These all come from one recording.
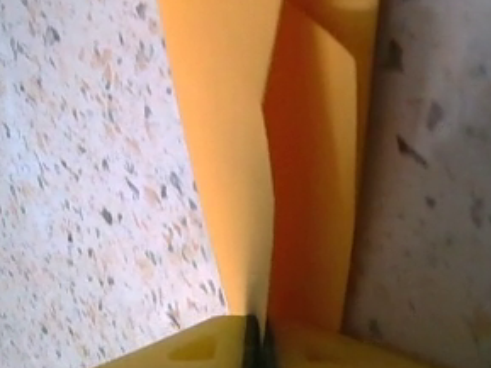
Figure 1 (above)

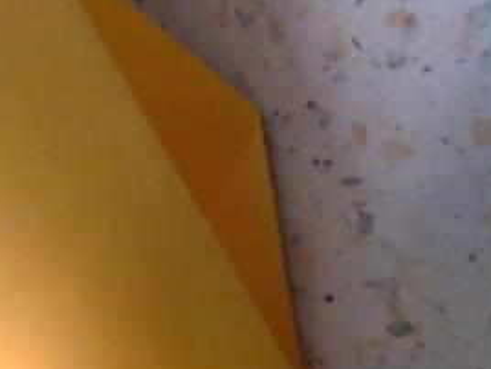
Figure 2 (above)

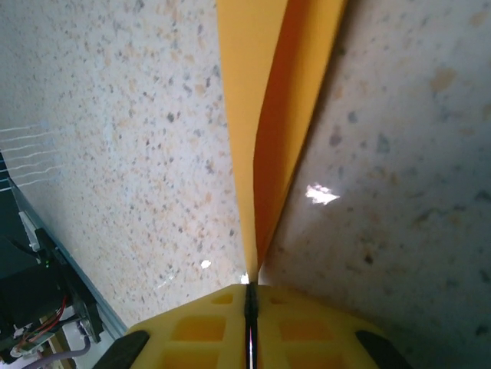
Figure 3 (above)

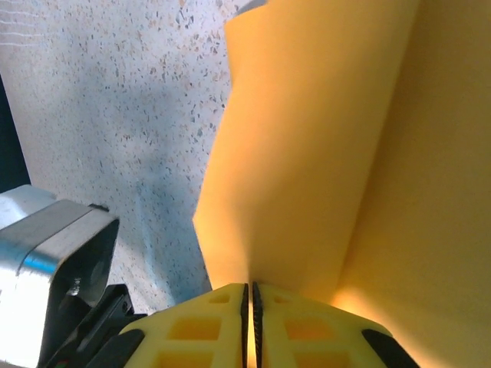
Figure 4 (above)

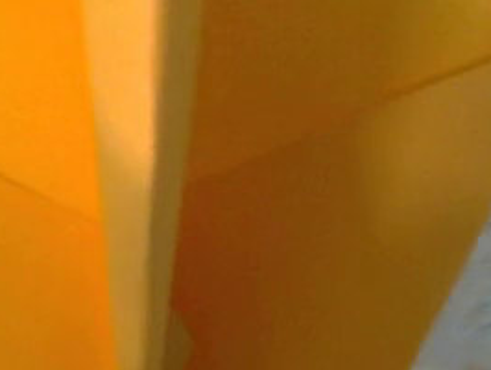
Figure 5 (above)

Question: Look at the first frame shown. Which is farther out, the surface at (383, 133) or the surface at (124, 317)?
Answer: The surface at (124, 317).

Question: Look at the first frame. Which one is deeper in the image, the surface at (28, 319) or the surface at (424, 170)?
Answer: The surface at (28, 319).

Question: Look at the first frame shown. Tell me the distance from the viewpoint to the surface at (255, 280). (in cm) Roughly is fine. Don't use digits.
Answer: Nine centimetres.

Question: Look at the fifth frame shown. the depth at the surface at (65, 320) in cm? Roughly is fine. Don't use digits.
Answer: Eight centimetres.

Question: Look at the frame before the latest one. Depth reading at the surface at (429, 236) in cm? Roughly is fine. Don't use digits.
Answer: Eight centimetres.

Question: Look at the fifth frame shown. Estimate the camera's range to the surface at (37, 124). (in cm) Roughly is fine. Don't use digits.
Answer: Seven centimetres.

